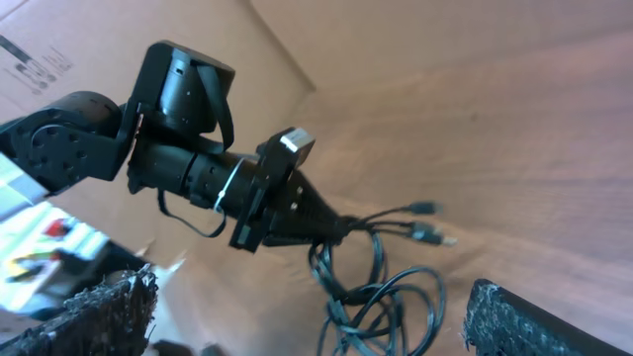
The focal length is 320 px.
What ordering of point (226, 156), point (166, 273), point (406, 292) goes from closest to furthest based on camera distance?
1. point (226, 156)
2. point (406, 292)
3. point (166, 273)

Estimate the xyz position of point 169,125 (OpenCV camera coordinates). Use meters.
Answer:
(-0.117, -0.042, 0.260)

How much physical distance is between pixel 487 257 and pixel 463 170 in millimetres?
152

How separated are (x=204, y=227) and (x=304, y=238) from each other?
0.769m

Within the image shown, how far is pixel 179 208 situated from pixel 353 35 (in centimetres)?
68.3

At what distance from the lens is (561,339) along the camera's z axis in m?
0.061

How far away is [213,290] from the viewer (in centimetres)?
74.8

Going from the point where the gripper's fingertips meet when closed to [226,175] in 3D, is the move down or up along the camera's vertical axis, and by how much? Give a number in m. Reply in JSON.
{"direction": "up", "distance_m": 0.036}

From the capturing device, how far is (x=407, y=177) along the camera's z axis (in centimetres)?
56.4

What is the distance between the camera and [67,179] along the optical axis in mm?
244

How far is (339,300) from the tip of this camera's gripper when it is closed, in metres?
0.188

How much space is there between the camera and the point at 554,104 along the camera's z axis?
463mm

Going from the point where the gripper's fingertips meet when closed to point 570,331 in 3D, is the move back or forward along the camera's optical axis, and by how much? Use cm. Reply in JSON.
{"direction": "back", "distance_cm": 3.2}

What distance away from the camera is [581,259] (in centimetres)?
32.7

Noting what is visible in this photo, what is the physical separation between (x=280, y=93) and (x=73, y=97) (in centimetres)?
87.4

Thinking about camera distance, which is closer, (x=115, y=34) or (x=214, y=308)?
(x=214, y=308)

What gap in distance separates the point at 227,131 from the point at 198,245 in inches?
29.86

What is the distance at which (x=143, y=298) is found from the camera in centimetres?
8.7

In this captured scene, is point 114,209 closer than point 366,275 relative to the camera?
No

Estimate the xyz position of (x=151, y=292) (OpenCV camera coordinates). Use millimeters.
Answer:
(-47, 33, 92)

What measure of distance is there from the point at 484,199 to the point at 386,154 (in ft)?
0.766

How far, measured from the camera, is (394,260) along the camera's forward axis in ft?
1.555

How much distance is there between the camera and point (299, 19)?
2.898 ft

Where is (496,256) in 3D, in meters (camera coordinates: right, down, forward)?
(0.219, 0.096, 0.383)

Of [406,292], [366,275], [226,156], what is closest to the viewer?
[226,156]

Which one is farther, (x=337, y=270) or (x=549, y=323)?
(x=337, y=270)

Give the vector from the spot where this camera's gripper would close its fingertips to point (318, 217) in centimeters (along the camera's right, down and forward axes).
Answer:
(0.5, 0.4, 21.0)
